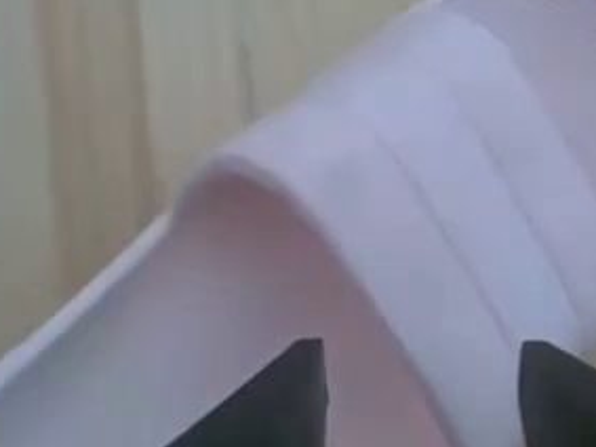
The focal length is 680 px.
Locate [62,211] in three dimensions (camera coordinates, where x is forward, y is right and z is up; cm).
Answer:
(17.4, -5.7, 0.3)

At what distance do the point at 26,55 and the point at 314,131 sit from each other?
81 millimetres

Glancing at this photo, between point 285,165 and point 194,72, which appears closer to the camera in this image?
point 285,165

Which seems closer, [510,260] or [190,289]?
[510,260]

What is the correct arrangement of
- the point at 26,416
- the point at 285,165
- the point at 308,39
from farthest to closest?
the point at 308,39 > the point at 26,416 > the point at 285,165

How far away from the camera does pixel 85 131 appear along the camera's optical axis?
17.6 cm

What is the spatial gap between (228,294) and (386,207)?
0.197 ft

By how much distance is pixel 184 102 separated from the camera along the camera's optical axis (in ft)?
0.598

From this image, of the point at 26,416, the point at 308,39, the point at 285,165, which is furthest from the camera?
the point at 308,39

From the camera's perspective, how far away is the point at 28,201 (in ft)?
0.566

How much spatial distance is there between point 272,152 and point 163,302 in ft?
0.197

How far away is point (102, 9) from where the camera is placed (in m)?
0.179

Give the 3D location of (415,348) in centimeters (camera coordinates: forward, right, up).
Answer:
(13.0, 2.3, -2.4)

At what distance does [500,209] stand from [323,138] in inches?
1.60

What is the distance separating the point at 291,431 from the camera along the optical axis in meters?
0.070

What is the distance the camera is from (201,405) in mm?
178

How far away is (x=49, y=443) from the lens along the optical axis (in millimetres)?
170

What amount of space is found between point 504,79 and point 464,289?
0.163ft

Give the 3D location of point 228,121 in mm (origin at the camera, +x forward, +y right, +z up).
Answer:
(185, -18, 27)

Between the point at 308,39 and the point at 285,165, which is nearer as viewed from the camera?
the point at 285,165

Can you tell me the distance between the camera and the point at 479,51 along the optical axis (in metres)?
0.151

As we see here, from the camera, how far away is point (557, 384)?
8.5cm

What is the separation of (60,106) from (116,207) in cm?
2.8
